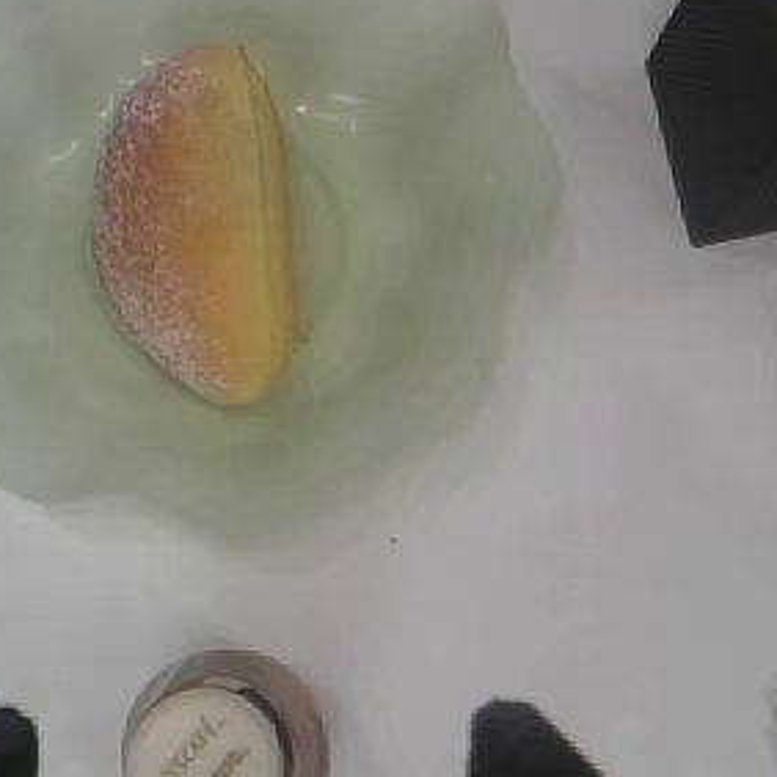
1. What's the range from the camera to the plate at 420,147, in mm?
459
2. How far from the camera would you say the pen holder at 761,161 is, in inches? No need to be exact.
16
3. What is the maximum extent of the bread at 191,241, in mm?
109
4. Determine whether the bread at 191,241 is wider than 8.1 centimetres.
no
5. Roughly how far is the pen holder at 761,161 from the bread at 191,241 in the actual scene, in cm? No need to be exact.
17
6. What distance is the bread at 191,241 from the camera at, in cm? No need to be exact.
41
